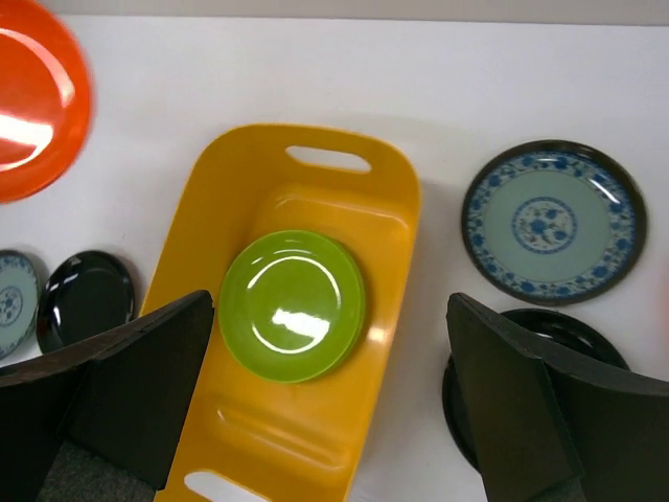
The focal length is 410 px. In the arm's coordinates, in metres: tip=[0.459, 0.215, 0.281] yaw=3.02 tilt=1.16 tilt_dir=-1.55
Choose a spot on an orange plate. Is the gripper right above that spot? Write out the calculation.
Orange plate: pixel (45, 81)
Where the gripper would land: (422, 337)
Error right in the image ≈ -0.219 m
Error up in the image ≈ 0.163 m
Image right, in the arm's axes = (cos(yaw), sin(yaw)) = (cos(3.02), sin(3.02)) = (-0.993, 0.121)
Image up, in the arm's axes = (-sin(yaw), cos(yaw)) = (-0.121, -0.993)
Move = error right × image right + error up × image up = -0.219 × (-0.993, 0.121) + 0.163 × (-0.121, -0.993) = (0.198, -0.188) m
Target = tip + move = (0.459, 0.215) + (0.198, -0.188) = (0.657, 0.027) m
Distance to move = √(0.198² + (-0.188)²) = 0.273 m
Lined up (within 0.02 m)? 0.273 ≥ 0.02, so no
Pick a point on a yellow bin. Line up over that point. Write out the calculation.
Yellow bin: pixel (286, 441)
Where the gripper would land: (422, 337)
Error right in the image ≈ -0.136 m
Error up in the image ≈ -0.099 m
Image right, in the arm's axes = (cos(yaw), sin(yaw)) = (cos(3.02), sin(3.02)) = (-0.993, 0.121)
Image up, in the arm's axes = (-sin(yaw), cos(yaw)) = (-0.121, -0.993)
Move = error right × image right + error up × image up = -0.136 × (-0.993, 0.121) + (-0.099) × (-0.121, -0.993) = (0.147, 0.082) m
Target = tip + move = (0.459, 0.215) + (0.147, 0.082) = (0.606, 0.297) m
Distance to move = √(0.147² + 0.082²) = 0.168 m
Lined up to begin with (within 0.02 m)? 0.168 ≥ 0.02, so no
